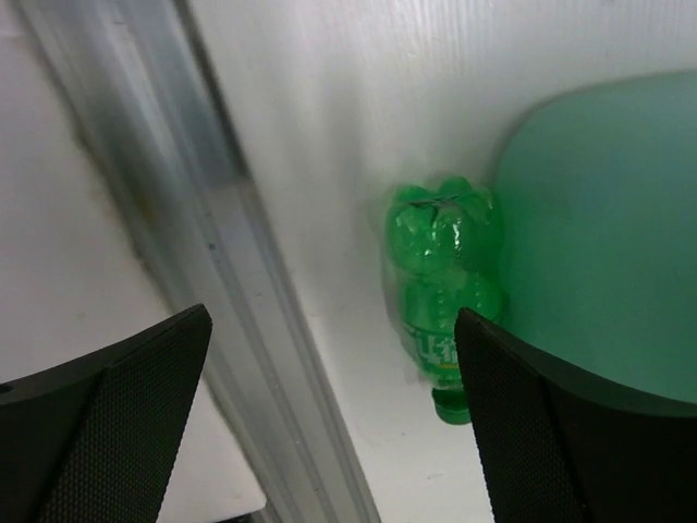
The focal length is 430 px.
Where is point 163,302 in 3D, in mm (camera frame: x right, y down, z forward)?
(-109, 20, 250)

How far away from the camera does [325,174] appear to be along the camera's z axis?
0.233 m

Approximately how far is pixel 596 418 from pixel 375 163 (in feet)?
0.622

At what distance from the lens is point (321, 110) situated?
217mm

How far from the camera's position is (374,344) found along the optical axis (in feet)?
0.962

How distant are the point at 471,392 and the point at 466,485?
1.024 feet

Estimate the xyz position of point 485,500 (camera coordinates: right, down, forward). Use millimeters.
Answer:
(130, 222, 404)

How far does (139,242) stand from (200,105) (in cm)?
8.2

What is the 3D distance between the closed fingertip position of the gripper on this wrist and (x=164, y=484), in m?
0.070

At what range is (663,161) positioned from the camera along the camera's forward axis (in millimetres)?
146

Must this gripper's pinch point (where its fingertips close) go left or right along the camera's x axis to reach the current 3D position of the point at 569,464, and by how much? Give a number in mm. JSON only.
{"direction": "right", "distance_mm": 44}

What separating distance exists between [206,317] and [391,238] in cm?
10.7

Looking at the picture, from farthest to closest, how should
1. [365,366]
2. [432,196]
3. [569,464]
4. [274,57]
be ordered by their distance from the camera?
1. [365,366]
2. [432,196]
3. [274,57]
4. [569,464]

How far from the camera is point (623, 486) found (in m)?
0.060

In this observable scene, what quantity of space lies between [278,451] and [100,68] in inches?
10.85

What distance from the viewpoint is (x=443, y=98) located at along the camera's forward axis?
0.223 meters

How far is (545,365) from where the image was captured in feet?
0.307

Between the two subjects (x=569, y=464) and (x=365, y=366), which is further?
(x=365, y=366)

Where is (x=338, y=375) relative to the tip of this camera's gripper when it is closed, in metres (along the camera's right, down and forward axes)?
(-0.001, 0.059, 0.152)

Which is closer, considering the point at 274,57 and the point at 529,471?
the point at 529,471

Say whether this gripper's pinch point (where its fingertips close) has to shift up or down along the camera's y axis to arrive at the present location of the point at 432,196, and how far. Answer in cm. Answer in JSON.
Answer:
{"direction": "up", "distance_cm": 5.4}

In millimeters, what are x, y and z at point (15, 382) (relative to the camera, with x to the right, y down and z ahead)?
(-67, 23, 84)

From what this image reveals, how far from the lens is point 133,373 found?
99 mm

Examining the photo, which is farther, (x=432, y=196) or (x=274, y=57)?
(x=432, y=196)

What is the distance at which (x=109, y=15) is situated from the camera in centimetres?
18.5

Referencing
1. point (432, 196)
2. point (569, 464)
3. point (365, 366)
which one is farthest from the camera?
point (365, 366)

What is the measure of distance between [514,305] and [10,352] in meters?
0.286
